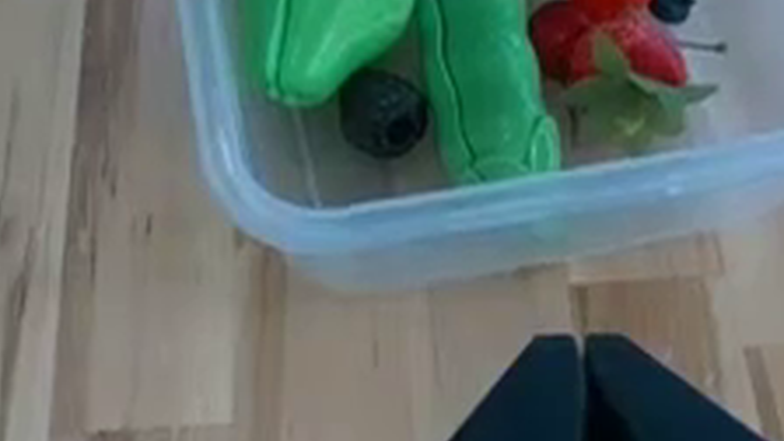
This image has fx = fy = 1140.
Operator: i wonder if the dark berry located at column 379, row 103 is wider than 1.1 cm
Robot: Yes.
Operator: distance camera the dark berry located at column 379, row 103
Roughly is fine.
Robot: 31 cm.
